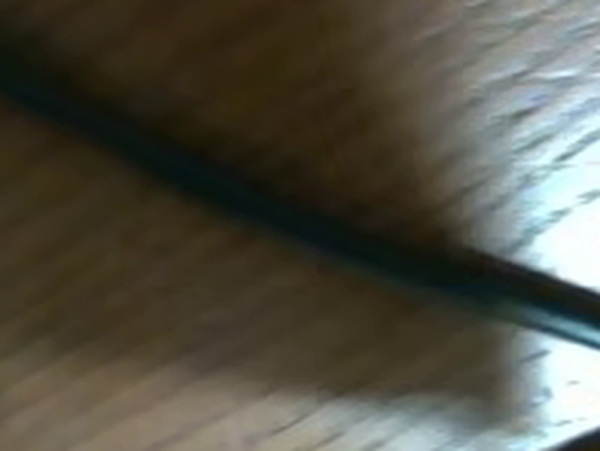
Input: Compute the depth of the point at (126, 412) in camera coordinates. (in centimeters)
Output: around 11.0 centimeters
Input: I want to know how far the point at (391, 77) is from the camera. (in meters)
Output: around 0.097 meters
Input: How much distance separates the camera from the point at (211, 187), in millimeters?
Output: around 99 millimeters
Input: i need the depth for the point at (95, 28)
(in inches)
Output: around 3.7 inches
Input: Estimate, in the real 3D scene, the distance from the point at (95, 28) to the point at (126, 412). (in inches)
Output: around 1.7 inches
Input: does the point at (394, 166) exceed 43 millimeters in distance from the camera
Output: yes
